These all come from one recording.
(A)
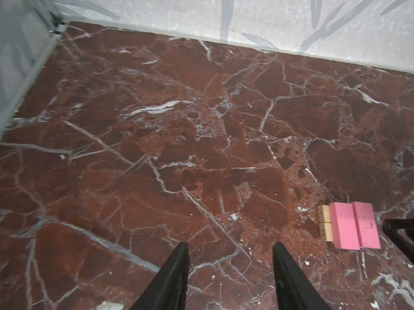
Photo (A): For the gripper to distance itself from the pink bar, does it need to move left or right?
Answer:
left
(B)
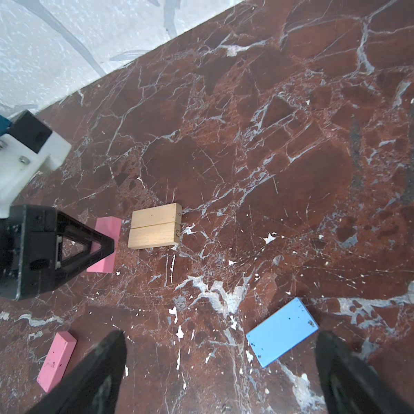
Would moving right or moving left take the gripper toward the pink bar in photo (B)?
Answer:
left
